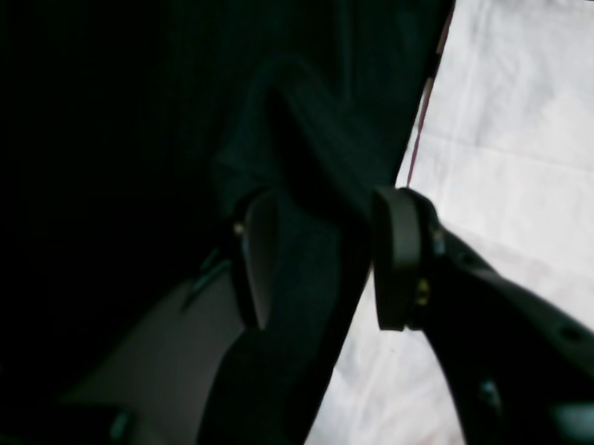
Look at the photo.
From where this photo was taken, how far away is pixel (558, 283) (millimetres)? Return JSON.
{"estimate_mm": 197}
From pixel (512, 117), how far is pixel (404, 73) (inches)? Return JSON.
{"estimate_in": 3.4}
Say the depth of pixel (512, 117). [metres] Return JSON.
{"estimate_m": 0.228}
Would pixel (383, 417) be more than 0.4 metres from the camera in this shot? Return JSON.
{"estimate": false}
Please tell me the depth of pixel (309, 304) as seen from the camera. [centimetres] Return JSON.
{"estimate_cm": 23.9}
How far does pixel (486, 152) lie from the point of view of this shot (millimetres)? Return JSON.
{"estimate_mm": 228}
